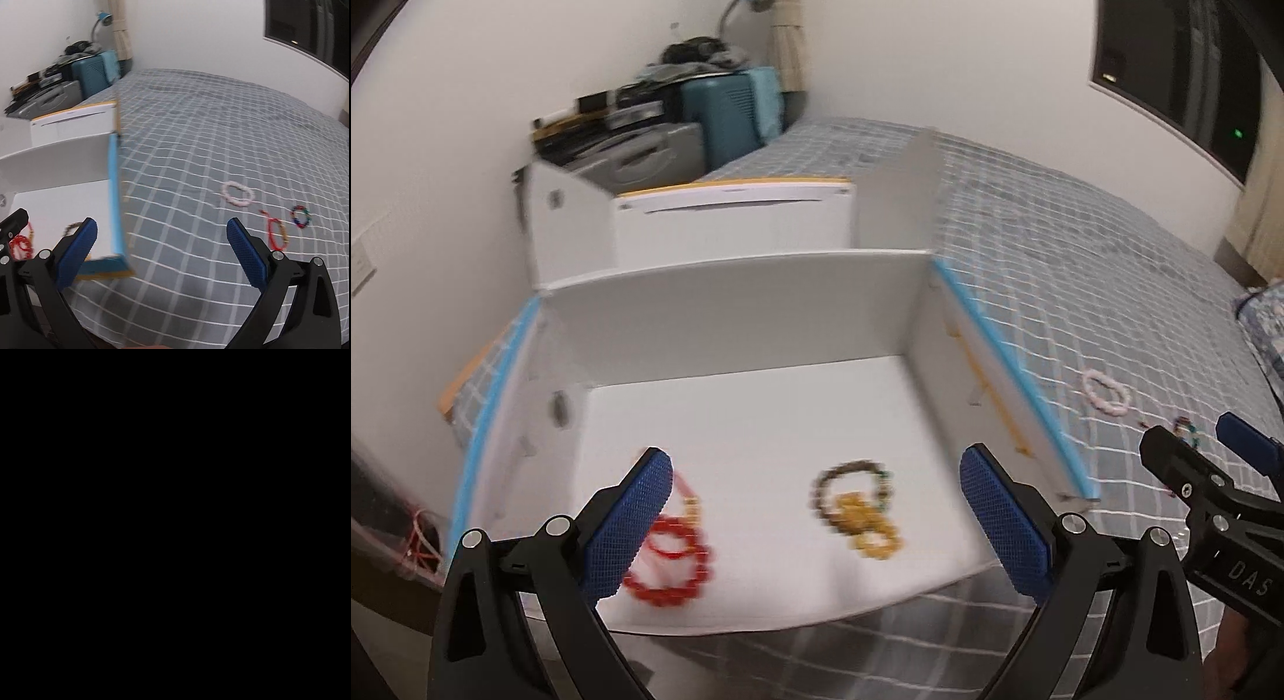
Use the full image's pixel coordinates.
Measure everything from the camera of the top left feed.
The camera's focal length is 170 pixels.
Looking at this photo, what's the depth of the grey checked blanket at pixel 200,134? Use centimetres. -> About 53.5 centimeters
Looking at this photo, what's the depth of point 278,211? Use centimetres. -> About 31.5 centimeters
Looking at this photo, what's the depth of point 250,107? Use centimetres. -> About 76.2 centimeters
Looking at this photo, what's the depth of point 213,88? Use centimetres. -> About 85.8 centimeters
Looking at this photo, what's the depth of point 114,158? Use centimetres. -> About 24.2 centimeters
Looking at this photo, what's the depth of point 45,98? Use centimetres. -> About 58.0 centimeters
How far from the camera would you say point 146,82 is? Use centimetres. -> About 90.8 centimeters
